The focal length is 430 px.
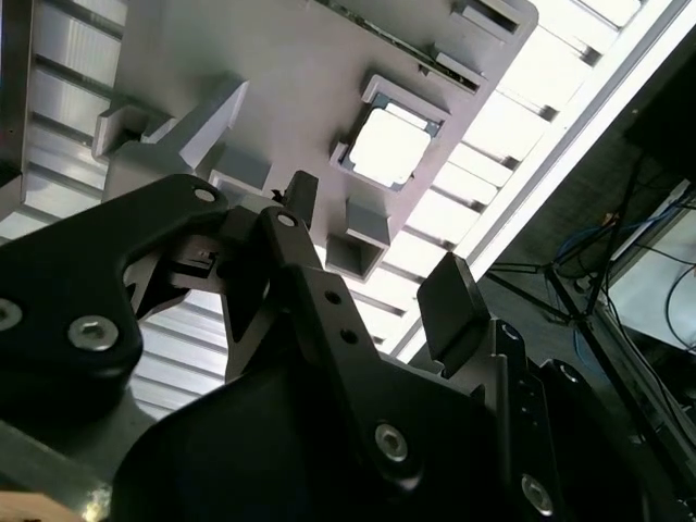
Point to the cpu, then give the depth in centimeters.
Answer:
(388, 147), 27.7 centimeters

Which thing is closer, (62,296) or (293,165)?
(62,296)

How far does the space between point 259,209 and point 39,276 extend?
6.2cm

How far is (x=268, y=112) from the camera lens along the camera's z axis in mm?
282

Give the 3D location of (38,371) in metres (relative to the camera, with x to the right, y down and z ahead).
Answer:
(-0.039, 0.014, 0.055)

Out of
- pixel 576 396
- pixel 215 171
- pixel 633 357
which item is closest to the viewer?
pixel 576 396

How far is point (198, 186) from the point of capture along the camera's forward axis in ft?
0.35

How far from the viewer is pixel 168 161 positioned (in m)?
0.16

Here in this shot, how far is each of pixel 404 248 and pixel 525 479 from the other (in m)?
0.29

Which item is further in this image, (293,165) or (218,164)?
(293,165)

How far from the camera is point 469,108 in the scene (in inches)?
11.00

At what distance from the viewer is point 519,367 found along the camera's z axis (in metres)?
0.10

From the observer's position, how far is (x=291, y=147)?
0.969 feet

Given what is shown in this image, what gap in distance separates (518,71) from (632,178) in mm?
1129

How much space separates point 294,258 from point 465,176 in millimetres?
244

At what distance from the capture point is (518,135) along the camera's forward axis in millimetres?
296

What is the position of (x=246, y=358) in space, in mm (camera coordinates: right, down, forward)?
(-23, 23, 100)

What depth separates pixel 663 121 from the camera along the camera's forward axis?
109.2 centimetres
